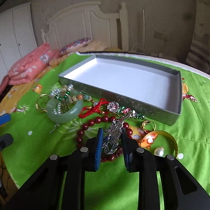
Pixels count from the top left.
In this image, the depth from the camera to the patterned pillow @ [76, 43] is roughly 0.827 m.
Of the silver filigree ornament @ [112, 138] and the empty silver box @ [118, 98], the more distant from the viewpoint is the empty silver box.
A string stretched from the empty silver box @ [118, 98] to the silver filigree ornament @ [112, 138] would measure 0.072 m.
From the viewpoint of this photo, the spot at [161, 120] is 0.142 m away.
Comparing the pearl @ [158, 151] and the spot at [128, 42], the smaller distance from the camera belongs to the pearl @ [158, 151].
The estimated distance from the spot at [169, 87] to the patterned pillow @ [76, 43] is 0.952 m.
